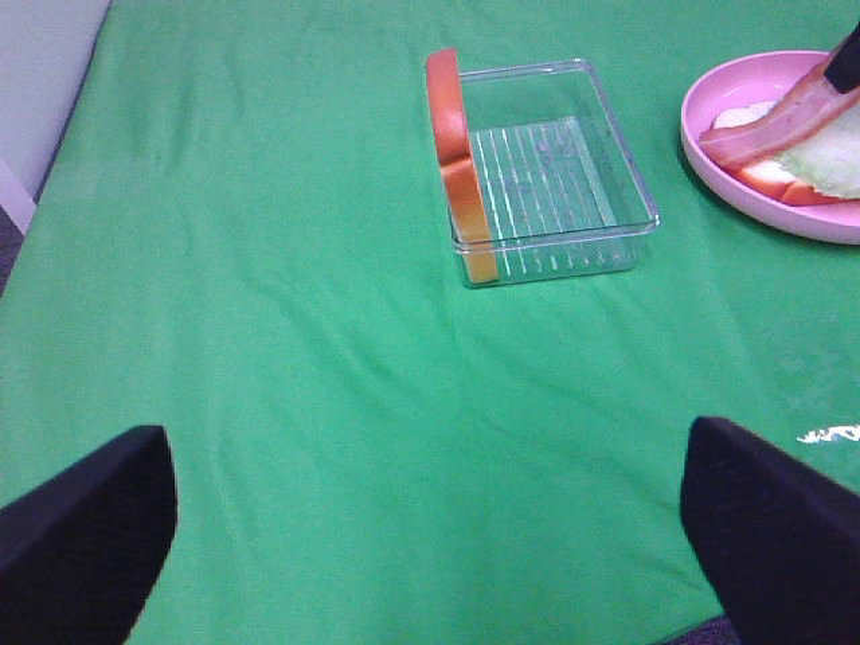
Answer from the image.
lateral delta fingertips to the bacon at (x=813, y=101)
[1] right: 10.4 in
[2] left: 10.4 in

[1]

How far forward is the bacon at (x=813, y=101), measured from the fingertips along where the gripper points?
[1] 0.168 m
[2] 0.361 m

[2]

